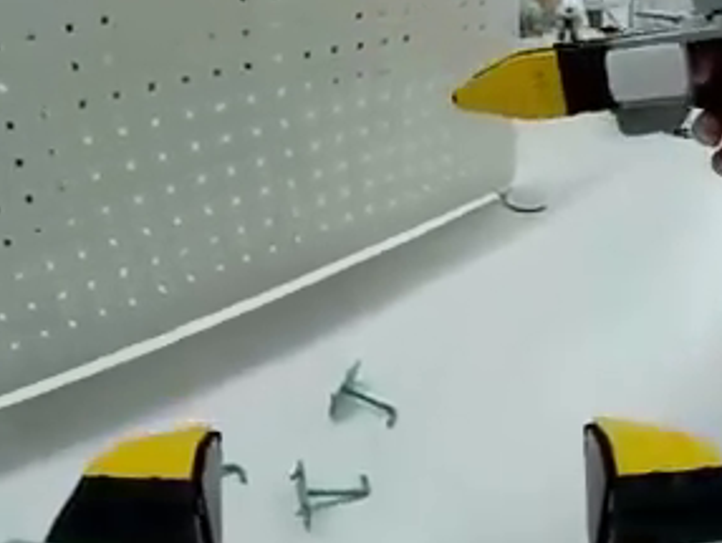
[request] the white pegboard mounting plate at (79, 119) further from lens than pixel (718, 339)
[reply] Nope
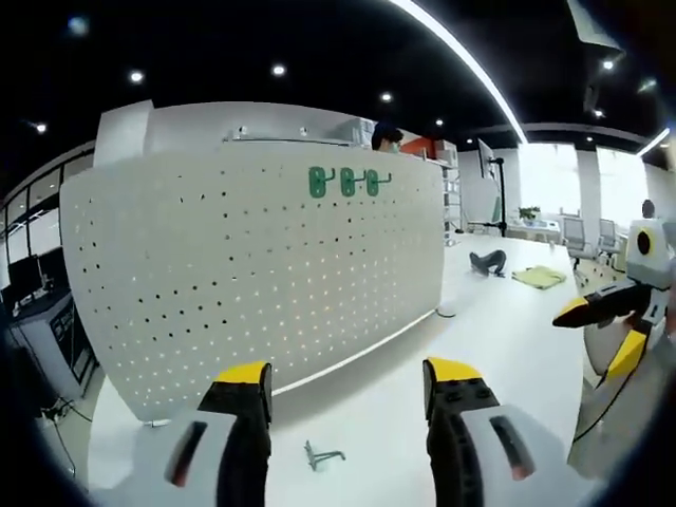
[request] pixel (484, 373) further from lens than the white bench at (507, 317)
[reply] Nope
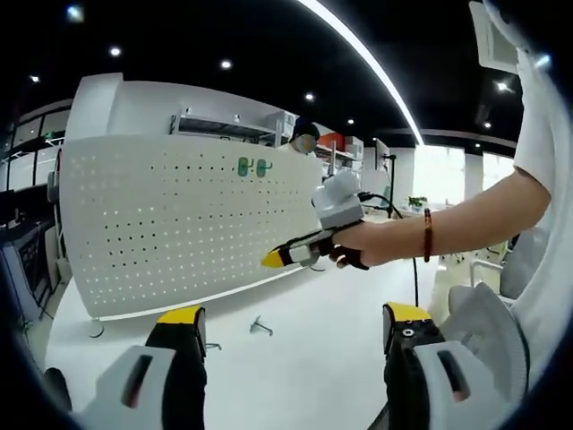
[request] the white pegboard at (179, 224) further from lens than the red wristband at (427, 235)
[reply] Yep
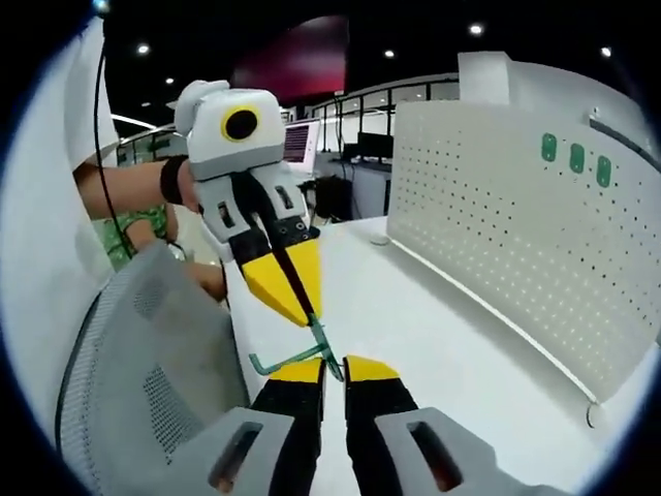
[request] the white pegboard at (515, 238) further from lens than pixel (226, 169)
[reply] Yep
